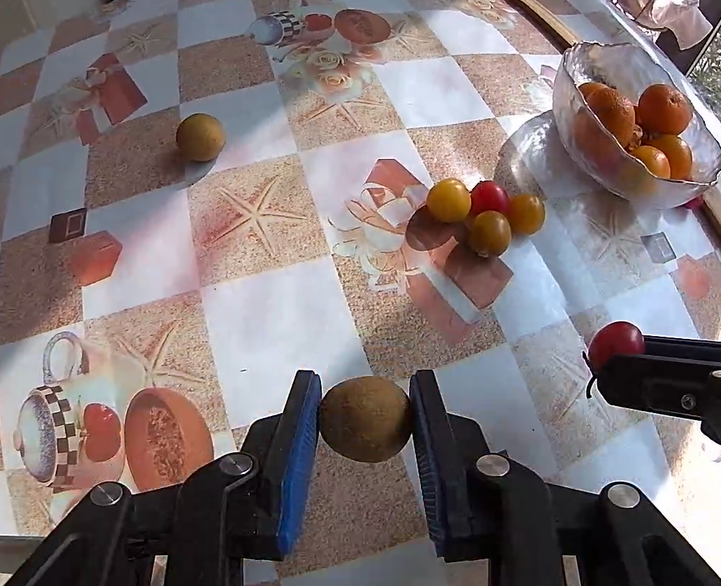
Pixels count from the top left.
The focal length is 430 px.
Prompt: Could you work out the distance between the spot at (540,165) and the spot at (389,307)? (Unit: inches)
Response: It comes to 5.2 in.

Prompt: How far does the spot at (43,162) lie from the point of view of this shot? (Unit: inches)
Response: I'd estimate 8.5 in.

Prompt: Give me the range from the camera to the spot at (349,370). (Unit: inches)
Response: 7.2 in or so.

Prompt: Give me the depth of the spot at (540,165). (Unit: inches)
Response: Depth: 9.3 in.

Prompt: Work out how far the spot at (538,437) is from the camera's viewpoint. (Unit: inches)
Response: Somewhere near 6.9 in.

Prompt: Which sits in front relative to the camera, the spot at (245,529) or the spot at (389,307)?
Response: The spot at (245,529).

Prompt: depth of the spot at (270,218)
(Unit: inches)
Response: 8.2 in, roughly.

